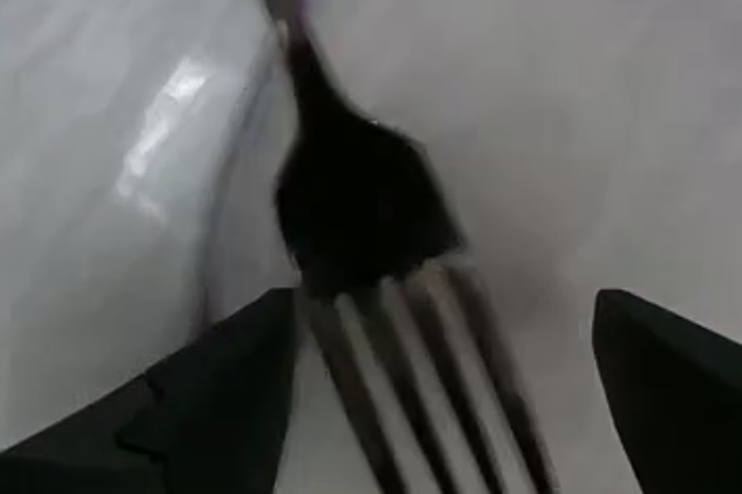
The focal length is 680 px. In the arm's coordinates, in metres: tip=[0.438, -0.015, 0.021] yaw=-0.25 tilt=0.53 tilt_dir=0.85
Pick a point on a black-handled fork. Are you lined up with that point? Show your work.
Black-handled fork: pixel (369, 230)
Where the gripper would land: (430, 317)
Offset right in the image ≈ -0.011 m
Offset up in the image ≈ 0.015 m
Image right, in the arm's axes = (cos(yaw), sin(yaw)) = (cos(-0.25), sin(-0.25)) = (0.969, -0.247)
Image up, in the arm's axes = (-sin(yaw), cos(yaw)) = (0.247, 0.969)
Move = offset right × image right + offset up × image up = -0.011 × (0.969, -0.247) + 0.015 × (0.247, 0.969) = (-0.007, 0.017) m
Goal = tip + move = (0.438, -0.015) + (-0.007, 0.017) = (0.431, 0.002) m
Length of the move = √((-0.007)² + 0.017²) = 0.018 m
Lined up (within 0.02 m)? 0.018 < 0.02, so yes
